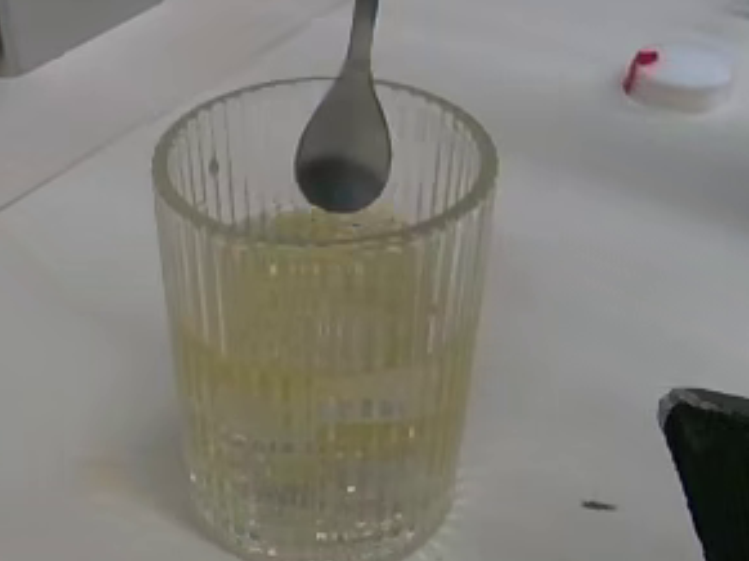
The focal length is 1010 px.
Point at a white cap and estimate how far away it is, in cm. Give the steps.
Location: (678, 75)
Endpoints: (628, 68), (732, 86)
Span in pixels = sqrt((732 - 628)**2 + (86 - 68)**2) = 106 px
True span ~ 3.9 cm
Depth = focal length * true span / span in pixels = 1010 * 3.9 / 106 = 37.2 cm
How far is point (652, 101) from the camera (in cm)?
39.5
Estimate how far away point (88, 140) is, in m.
0.405
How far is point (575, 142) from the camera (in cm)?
37.9
